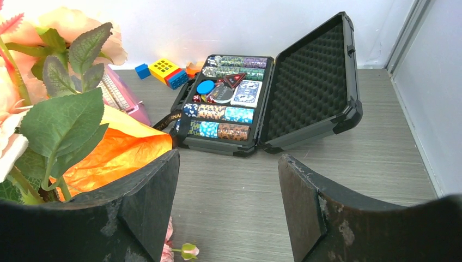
[request] In the camera view, which horizontal direction from the gripper is the veined leaf at (85, 47) in?
[reply] left
[request] Direction to move the long green stem at (16, 174) so it's aligned with the gripper (right/left, image frame)?
[reply] right
[request] To get to the long green stem at (16, 174), what vertical direction in the photo does the veined leaf at (85, 47) need to move in?
[reply] down
[request] Moving the gripper 0.02 meters ahead, are its fingertips carried past the veined leaf at (85, 47)?
[reply] no
